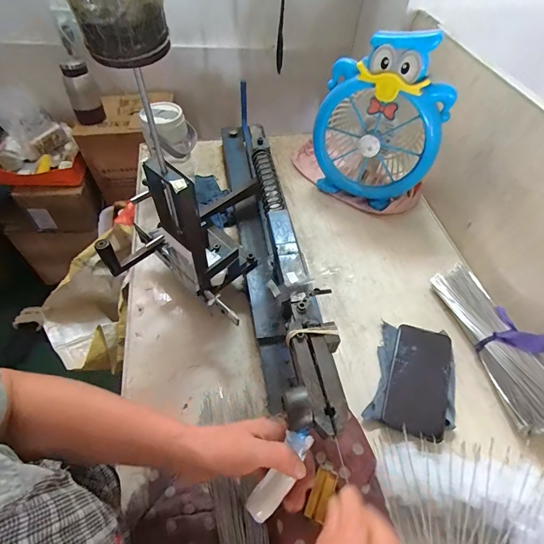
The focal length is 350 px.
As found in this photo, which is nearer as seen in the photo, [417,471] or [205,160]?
[417,471]

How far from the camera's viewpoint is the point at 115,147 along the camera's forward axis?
3.455 ft

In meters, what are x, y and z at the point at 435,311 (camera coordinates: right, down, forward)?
(0.275, 0.066, 0.582)

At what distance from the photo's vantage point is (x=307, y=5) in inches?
36.41

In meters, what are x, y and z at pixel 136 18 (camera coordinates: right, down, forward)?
(-0.086, -0.160, 0.219)

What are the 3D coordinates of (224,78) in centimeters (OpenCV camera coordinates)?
(-14.6, -59.9, 107.0)

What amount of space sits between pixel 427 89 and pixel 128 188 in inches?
35.49

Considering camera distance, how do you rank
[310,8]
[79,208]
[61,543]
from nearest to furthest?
[61,543] < [310,8] < [79,208]

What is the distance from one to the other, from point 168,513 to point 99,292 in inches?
18.26

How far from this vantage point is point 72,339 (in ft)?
2.212

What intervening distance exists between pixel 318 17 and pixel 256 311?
0.907m

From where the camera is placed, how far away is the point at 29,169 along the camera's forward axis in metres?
1.089

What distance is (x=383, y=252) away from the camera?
65.3cm

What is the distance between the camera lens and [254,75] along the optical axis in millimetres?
1064

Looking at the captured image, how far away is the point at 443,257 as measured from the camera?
0.655 metres

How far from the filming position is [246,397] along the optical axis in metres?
0.493

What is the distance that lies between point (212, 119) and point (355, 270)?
33.73 inches

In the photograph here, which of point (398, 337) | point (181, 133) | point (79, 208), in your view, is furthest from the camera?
point (79, 208)

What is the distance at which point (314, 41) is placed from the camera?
1026 millimetres

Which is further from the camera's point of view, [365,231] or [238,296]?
[365,231]

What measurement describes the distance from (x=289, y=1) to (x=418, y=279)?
2.582 ft

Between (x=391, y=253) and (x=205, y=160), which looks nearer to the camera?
(x=391, y=253)

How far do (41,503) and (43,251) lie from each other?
1.230m
